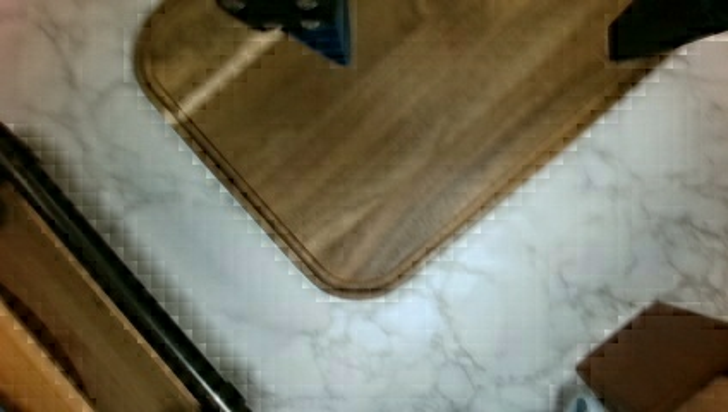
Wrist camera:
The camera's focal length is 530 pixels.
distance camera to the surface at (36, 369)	12.3 inches
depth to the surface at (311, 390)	17.3 inches
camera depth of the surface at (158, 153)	17.6 inches
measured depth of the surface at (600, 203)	16.9 inches
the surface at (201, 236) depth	17.5 inches
